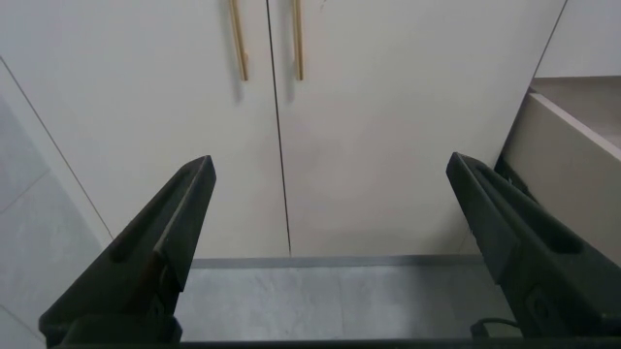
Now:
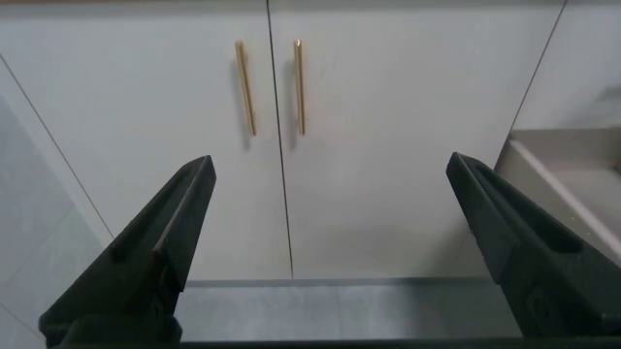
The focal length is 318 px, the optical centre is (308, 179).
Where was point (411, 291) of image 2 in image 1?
[416, 272]
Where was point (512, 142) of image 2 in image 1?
[534, 96]
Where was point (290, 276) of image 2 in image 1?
[288, 254]
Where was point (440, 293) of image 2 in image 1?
[448, 275]
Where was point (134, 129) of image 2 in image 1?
[112, 75]
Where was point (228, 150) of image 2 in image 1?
[218, 102]
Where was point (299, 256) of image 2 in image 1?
[297, 231]
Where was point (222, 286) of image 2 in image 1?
[215, 267]
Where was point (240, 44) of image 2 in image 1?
out of view
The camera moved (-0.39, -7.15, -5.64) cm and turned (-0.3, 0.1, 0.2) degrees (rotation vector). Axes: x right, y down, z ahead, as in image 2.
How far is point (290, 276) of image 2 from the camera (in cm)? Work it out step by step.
In image 1: (288, 254)
Lens distortion: small
Without the rotation = (288, 254) rotated by (0.3, -0.1, -0.2) degrees = (288, 252)
Disparity in y = 252 - 276 = -24 px
Pixels from centre = 252 - 179 = 73 px
Depth = (focal length * move down - pixels from centre * move ahead) / disparity = (318 * (-7.15) - 73 * (-5.64)) / (-24) = (-2273.7 - (-411.72)) / (-24) = -1861.98 / (-24) = 77.6 cm
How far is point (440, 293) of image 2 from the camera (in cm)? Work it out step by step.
In image 1: (448, 275)
Lens distortion: small
Without the rotation = (448, 275) rotated by (0.3, -0.1, -0.2) degrees = (447, 273)
Disparity in y = 273 - 293 = -20 px
Pixels from centre = 273 - 179 = 94 px
Depth = (focal length * move down - pixels from centre * move ahead) / disparity = (318 * (-7.15) - 94 * (-5.64)) / (-20) = (-2273.7 - (-530.16)) / (-20) = -1743.54 / (-20) = 87.2 cm
